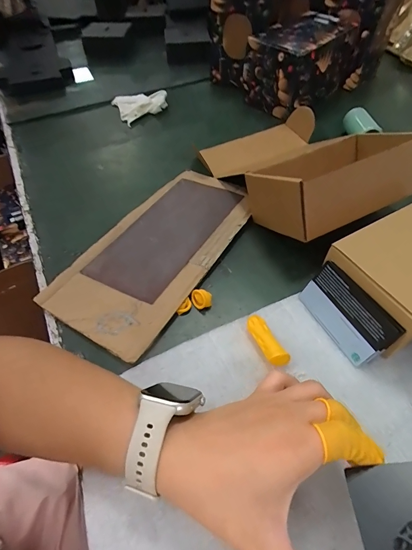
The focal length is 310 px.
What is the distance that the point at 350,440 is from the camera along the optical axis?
0.177 meters

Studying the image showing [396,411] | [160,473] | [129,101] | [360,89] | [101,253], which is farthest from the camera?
[360,89]

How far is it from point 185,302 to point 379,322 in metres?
0.178

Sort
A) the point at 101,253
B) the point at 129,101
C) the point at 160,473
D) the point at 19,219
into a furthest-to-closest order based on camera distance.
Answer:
the point at 19,219
the point at 129,101
the point at 101,253
the point at 160,473

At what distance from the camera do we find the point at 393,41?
0.657 metres

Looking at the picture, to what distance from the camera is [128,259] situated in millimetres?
357

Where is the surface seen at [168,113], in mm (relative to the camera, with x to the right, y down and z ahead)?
(-66, -280, 542)

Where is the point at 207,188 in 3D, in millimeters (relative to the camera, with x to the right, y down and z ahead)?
(2, -118, 424)

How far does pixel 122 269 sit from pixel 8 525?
296mm

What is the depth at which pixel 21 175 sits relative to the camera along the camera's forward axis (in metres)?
0.452

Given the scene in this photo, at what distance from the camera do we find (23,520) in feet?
1.107

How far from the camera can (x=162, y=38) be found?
2.336 ft

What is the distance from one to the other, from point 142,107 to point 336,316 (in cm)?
46.2

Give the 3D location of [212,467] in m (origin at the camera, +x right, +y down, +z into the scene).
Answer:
(0.004, 0.107, 0.174)

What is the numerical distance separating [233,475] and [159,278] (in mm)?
211

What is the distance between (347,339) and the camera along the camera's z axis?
11.25 inches

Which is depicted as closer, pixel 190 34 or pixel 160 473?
pixel 160 473

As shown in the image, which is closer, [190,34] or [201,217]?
[201,217]

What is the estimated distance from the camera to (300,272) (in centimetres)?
34.9

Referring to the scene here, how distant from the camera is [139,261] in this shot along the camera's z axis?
0.353 meters

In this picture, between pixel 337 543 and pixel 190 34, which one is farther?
pixel 190 34

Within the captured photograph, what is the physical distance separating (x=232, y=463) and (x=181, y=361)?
0.389ft

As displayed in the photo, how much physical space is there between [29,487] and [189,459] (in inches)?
11.93
